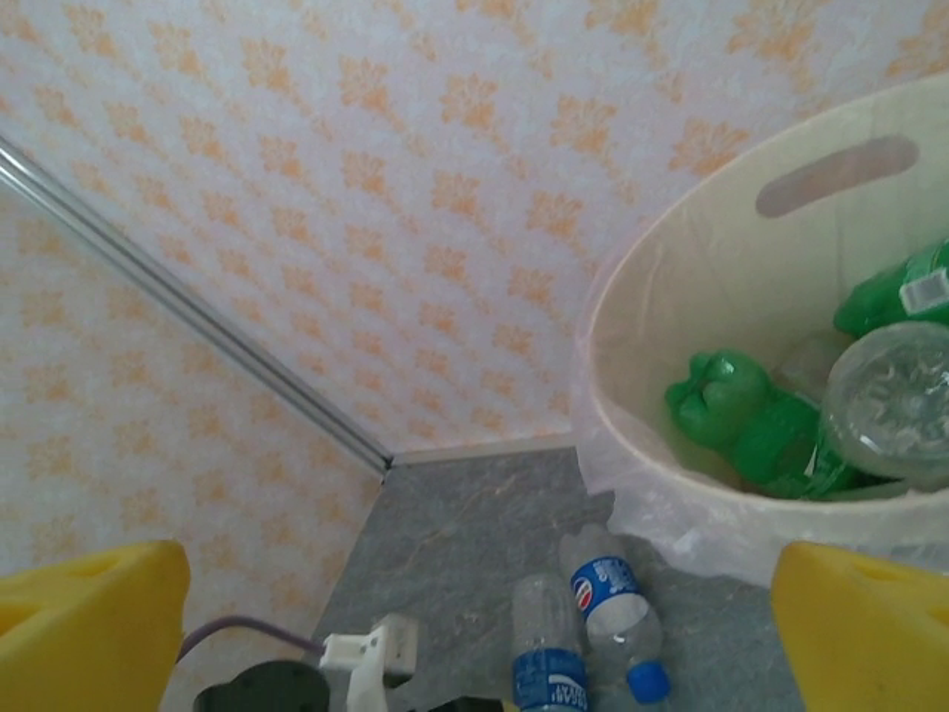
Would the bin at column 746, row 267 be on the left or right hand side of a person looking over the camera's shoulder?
right

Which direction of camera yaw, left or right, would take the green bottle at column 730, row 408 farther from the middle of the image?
left

